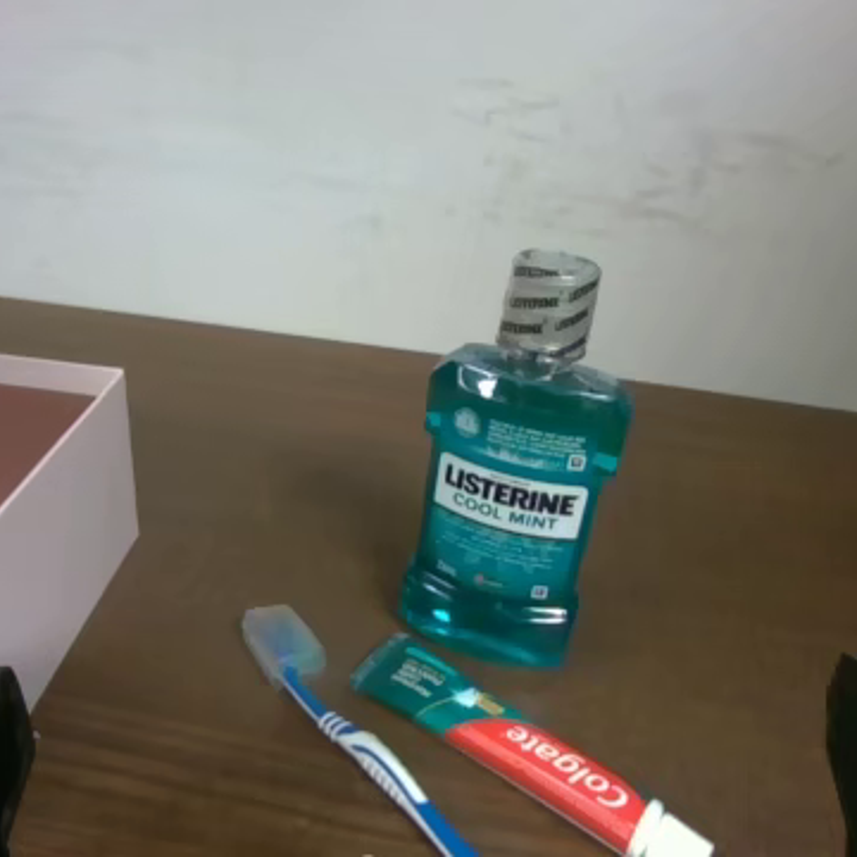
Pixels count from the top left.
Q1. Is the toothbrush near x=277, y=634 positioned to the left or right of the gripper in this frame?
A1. Left

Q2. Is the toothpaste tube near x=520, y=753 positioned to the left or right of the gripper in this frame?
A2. Right

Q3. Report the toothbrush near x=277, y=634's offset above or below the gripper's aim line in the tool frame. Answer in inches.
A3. Down by 6 in

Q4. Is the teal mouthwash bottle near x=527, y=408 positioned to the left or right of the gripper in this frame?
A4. Right

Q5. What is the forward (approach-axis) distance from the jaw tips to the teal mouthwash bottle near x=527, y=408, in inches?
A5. 7 in

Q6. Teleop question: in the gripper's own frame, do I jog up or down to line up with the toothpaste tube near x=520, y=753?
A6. Down

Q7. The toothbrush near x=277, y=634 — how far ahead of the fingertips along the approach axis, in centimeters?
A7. 18 cm

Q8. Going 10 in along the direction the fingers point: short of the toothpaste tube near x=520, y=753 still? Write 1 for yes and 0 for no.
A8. 0

